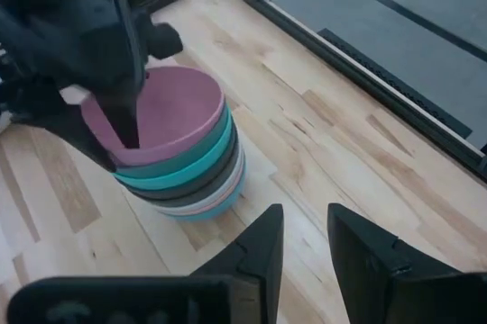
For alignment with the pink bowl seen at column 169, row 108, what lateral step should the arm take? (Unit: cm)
left 14.3
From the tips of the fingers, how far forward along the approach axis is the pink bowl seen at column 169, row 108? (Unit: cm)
26.4
